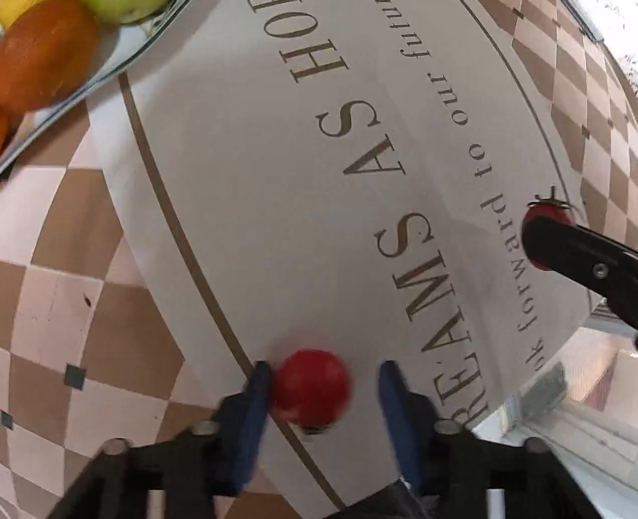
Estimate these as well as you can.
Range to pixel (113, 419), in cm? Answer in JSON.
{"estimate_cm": 11.1}

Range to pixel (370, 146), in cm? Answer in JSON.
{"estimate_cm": 13.5}

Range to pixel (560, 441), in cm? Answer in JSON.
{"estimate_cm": 81.9}

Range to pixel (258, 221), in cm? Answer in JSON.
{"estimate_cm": 12.5}

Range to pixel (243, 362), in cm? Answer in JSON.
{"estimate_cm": 12.4}

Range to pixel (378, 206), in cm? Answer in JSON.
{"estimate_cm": 13.5}

